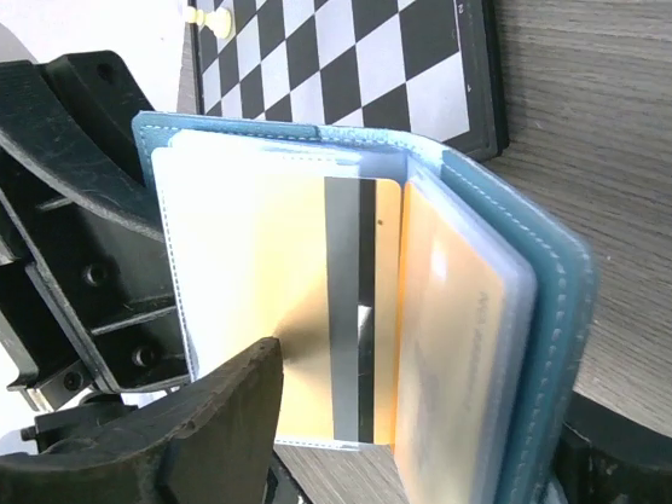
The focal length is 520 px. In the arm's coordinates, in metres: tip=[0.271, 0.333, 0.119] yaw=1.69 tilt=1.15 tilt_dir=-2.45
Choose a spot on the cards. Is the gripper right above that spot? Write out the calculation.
Cards: at (446, 363)
Where the gripper would land: (578, 333)
Gap right in the image ≈ 0.046 m (measured parallel to the ground, though from here the point appears left of the landing spot)
Gap up in the image ≈ 0.003 m
Image right, in the arm's axes = (cos(yaw), sin(yaw)) = (cos(1.69), sin(1.69)) = (-0.119, 0.993)
Image up, in the arm's axes = (-sin(yaw), cos(yaw)) = (-0.993, -0.119)
Move = gap right · image right + gap up · image up = 0.046 · (-0.119, 0.993) + 0.003 · (-0.993, -0.119) = (-0.008, 0.045) m
New position = tip + move = (0.271, 0.333) + (-0.008, 0.045) = (0.263, 0.378) m
Distance to move = √((-0.008)² + 0.045²) = 0.046 m
Lined up (within 0.02 m)? 0.046 ≥ 0.02, so no
